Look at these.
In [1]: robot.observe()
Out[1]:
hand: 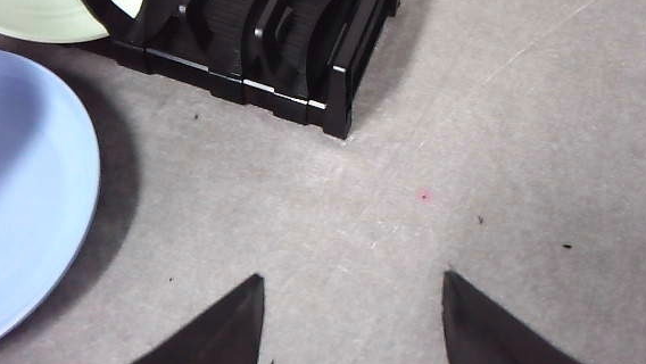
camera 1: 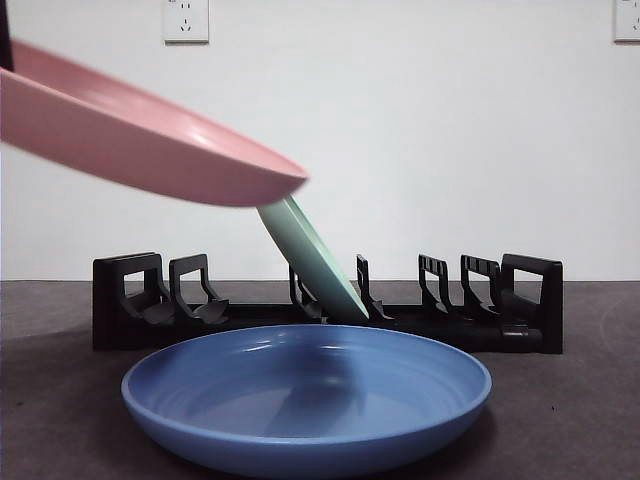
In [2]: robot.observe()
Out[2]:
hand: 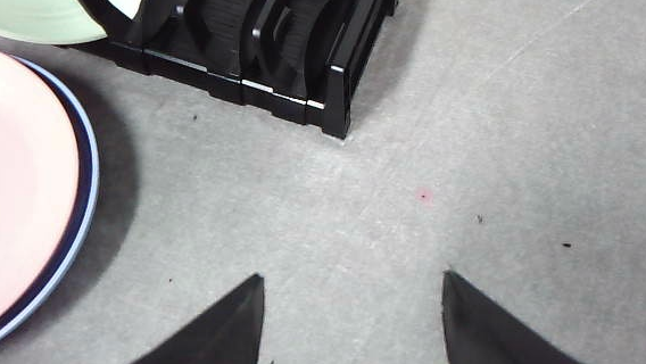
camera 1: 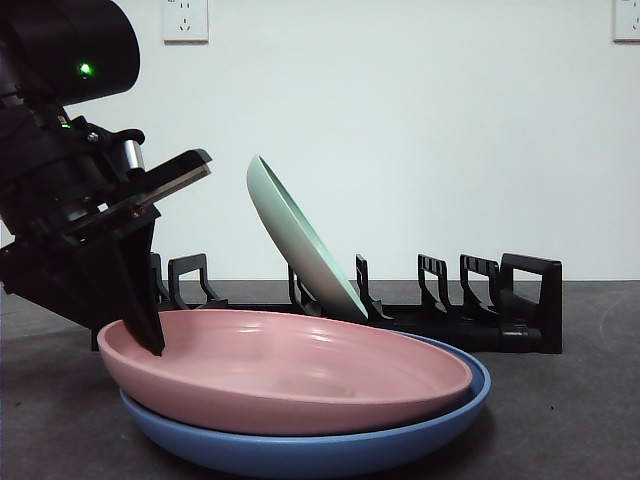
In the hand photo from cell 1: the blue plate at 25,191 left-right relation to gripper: left
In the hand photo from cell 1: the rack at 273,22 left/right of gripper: left
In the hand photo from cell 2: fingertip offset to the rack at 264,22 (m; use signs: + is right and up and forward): [-0.047, 0.045, 0.180]
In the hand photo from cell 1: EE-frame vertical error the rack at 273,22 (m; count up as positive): 0.044
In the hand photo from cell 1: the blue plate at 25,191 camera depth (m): 0.317
